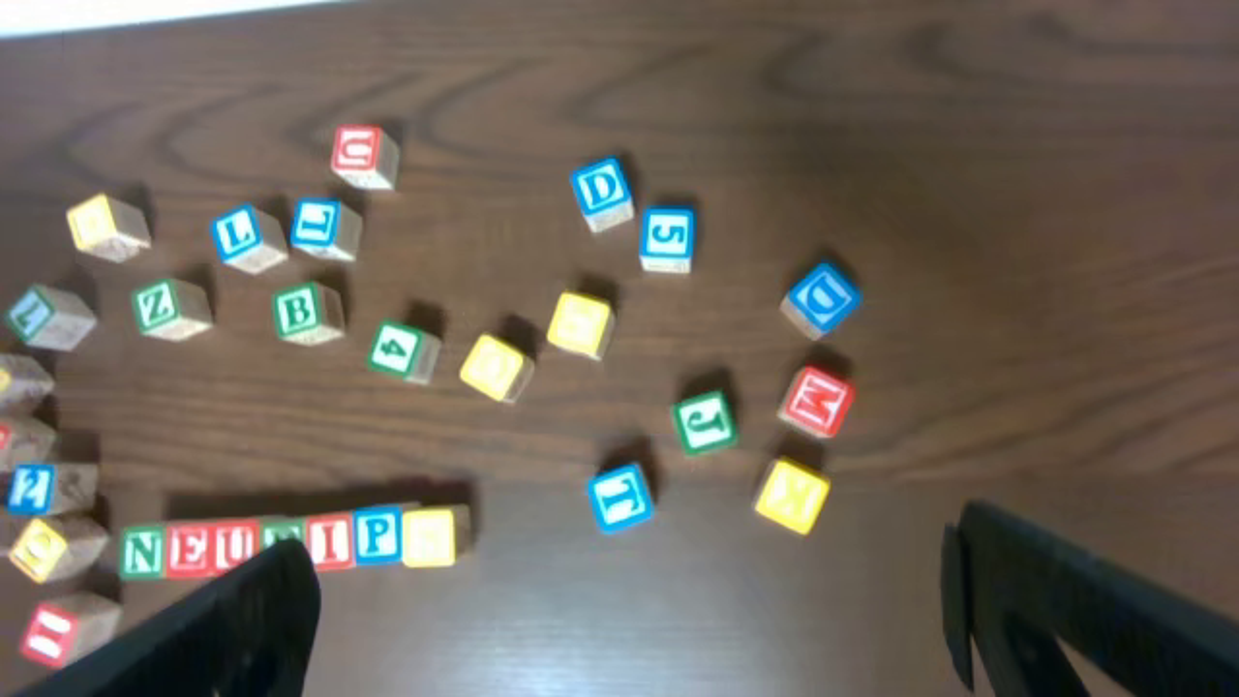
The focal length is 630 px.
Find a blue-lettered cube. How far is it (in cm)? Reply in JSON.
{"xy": [823, 299], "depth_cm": 35.3}
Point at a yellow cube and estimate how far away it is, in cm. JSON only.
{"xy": [794, 490], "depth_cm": 33.9}
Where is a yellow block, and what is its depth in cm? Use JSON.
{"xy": [432, 521], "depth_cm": 35.9}
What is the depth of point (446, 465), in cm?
39.5
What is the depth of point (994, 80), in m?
0.39
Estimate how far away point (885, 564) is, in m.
0.35
